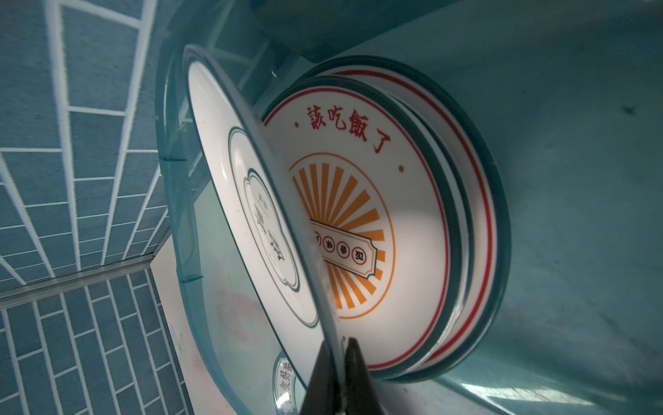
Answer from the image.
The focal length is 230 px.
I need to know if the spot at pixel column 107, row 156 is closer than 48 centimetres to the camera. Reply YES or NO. YES
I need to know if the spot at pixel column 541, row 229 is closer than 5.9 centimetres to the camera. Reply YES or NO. NO
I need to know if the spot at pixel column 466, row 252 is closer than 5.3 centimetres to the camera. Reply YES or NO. NO
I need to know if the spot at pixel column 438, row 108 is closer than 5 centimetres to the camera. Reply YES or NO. NO
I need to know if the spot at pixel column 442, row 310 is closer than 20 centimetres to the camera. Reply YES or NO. YES
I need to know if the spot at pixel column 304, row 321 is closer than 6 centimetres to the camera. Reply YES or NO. NO
